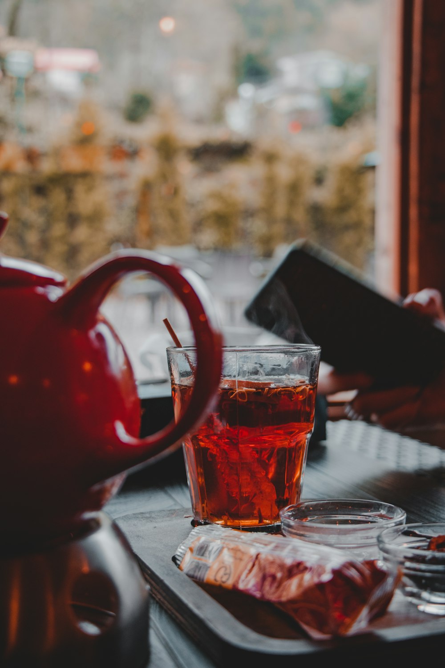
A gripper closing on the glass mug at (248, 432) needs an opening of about 7.5 cm.
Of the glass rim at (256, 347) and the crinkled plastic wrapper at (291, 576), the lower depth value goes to the crinkled plastic wrapper.
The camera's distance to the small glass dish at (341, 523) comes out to 56.2 cm.
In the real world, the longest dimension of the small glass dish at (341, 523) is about 6.5 cm.
